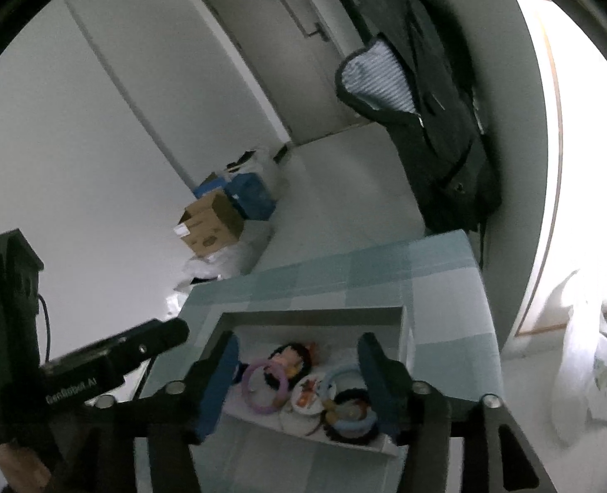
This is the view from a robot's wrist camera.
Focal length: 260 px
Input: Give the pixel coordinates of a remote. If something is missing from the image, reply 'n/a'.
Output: n/a
